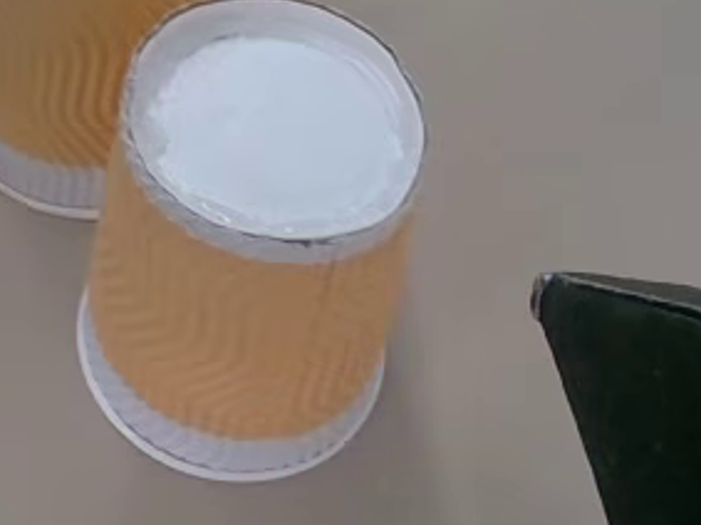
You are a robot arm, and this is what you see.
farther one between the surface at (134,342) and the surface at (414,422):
The surface at (414,422).
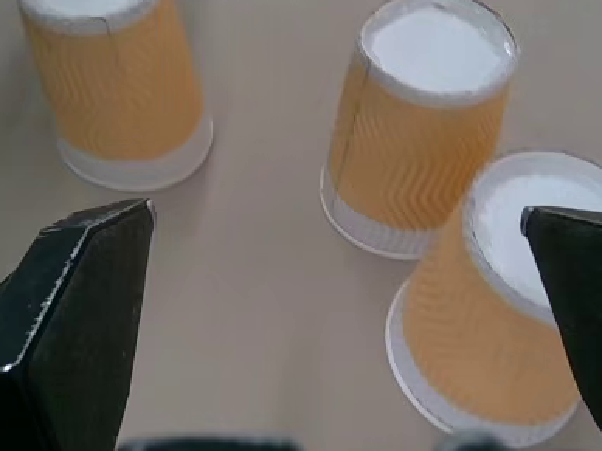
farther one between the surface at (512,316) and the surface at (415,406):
The surface at (415,406).
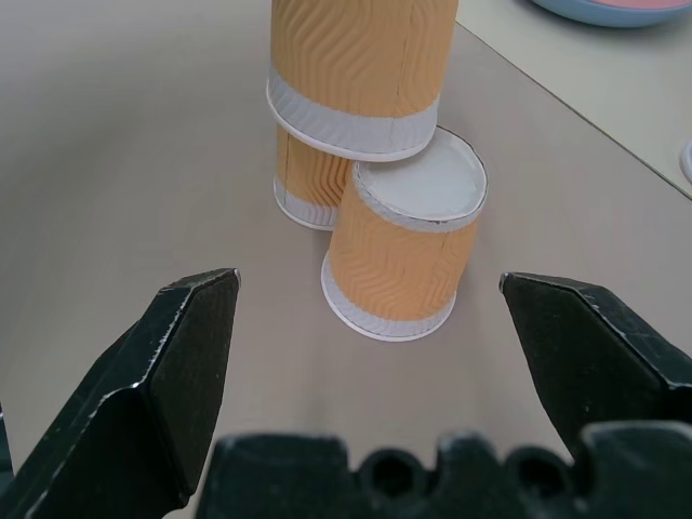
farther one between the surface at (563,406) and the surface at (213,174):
The surface at (213,174).
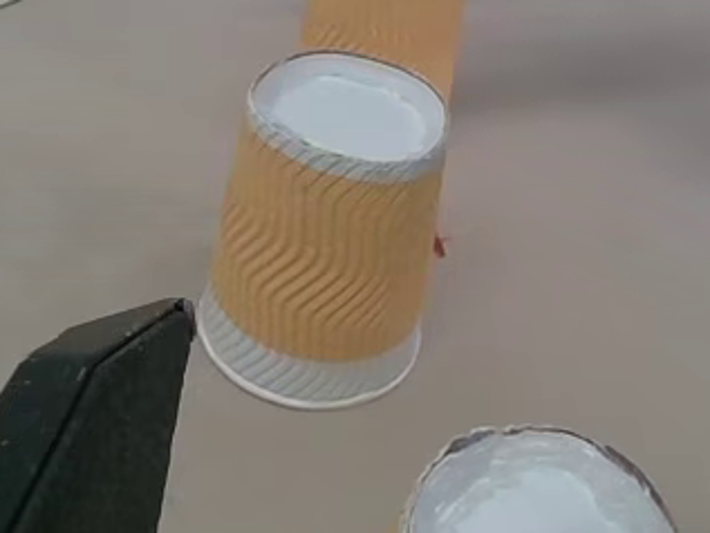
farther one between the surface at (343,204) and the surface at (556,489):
The surface at (343,204).
